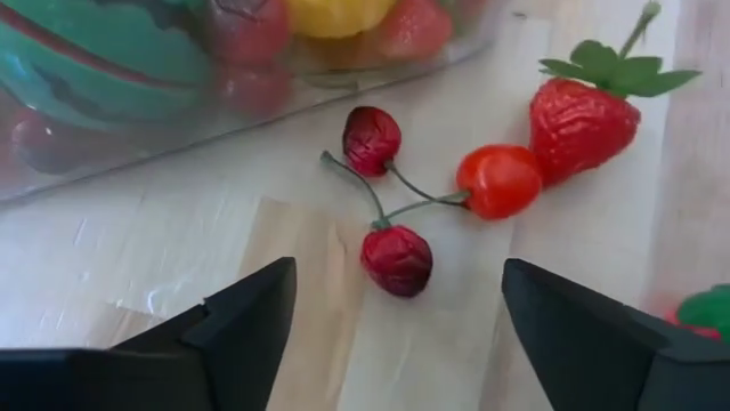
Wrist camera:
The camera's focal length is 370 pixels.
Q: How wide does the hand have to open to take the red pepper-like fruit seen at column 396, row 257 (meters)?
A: 0.023
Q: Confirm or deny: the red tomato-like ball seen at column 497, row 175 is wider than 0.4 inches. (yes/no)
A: yes
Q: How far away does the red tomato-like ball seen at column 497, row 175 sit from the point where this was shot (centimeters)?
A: 11.1
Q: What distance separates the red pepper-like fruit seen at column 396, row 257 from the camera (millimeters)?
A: 110
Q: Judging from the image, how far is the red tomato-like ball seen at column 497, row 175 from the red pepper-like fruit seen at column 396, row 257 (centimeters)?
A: 3.9
